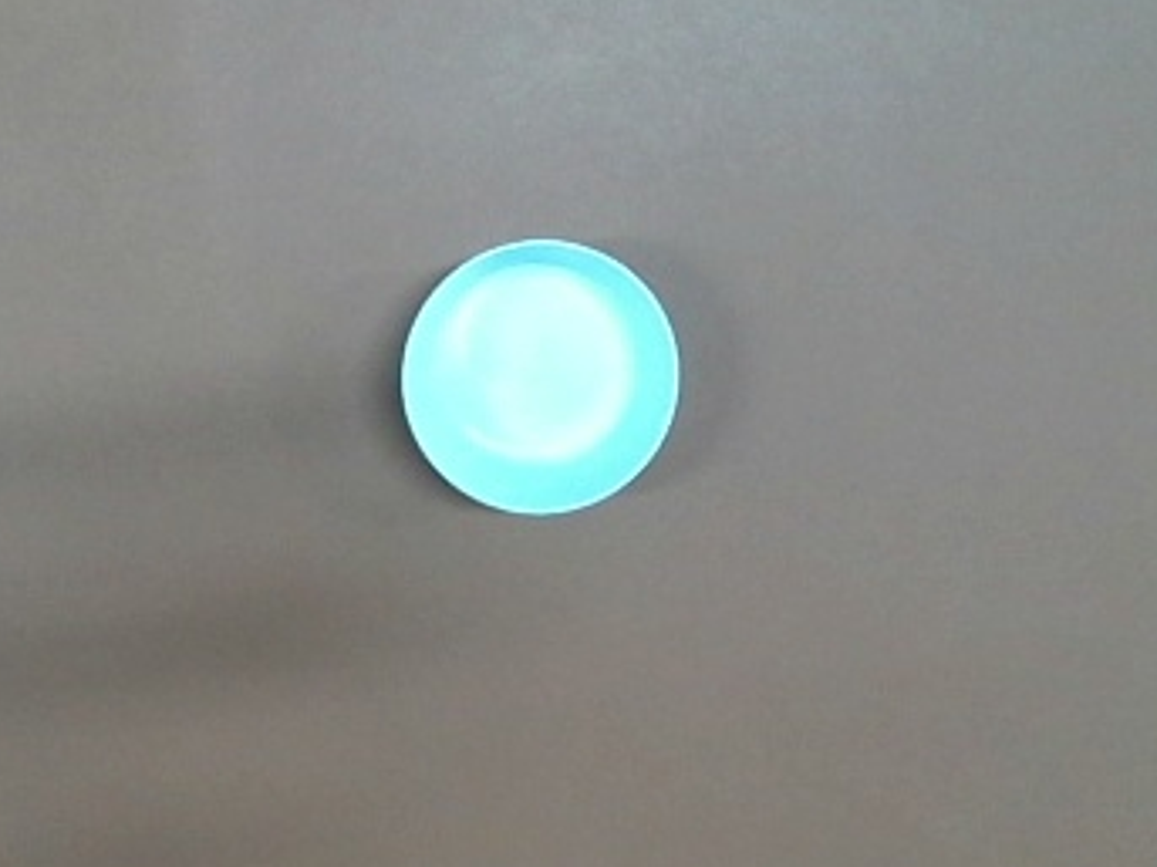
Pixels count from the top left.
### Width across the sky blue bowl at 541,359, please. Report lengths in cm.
Around 12.2 cm across.

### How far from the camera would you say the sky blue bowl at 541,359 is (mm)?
Depth: 596 mm.

